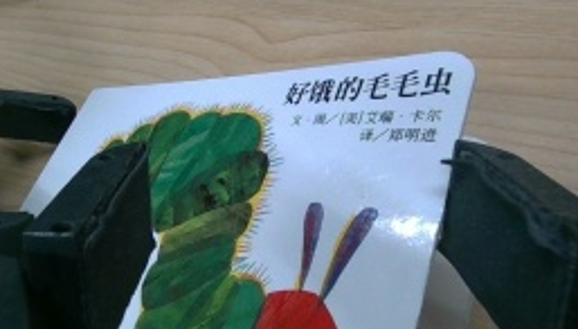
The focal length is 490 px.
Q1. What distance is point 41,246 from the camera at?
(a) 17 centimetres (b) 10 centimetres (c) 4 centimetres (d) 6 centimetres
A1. (d)

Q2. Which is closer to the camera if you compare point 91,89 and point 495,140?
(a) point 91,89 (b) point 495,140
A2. (b)

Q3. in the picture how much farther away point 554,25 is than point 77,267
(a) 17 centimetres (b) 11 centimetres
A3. (b)

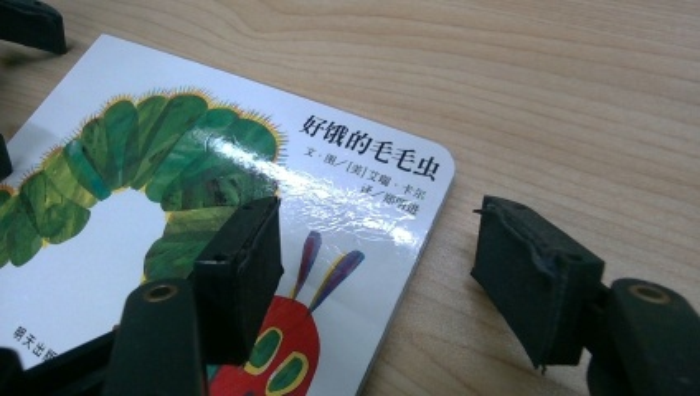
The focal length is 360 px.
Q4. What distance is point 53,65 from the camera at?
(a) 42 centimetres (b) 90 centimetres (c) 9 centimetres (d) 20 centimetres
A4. (d)

